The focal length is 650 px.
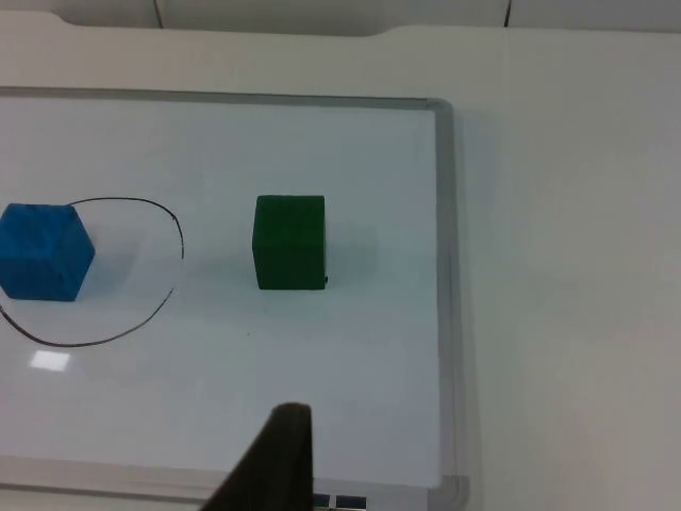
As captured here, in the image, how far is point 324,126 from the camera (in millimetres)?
589

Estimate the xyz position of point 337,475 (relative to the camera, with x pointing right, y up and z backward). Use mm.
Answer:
(-1, -118, -381)

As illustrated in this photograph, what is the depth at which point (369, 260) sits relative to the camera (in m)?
0.486

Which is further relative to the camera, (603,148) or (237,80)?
(237,80)

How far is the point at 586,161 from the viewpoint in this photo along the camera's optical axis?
1.810 ft

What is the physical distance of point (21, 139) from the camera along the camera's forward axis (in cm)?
59.3

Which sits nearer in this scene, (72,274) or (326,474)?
(326,474)

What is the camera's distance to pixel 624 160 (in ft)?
1.807

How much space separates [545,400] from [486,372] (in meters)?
0.040

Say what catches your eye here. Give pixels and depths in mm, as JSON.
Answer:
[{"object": "blue cube", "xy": [43, 251], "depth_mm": 433}, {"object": "green cube", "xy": [289, 241], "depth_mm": 432}]

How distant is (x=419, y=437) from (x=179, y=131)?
0.358 m

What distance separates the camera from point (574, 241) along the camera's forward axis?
1.629 feet

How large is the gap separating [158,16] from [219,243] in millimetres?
387

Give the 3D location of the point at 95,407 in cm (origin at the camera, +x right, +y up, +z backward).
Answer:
(-15.5, -8.5, -41.6)

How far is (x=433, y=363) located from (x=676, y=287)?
18.7 cm

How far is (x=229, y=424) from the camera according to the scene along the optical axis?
1.326 feet

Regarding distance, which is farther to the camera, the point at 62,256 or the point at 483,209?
the point at 483,209

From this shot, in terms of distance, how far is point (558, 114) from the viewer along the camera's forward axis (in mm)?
593
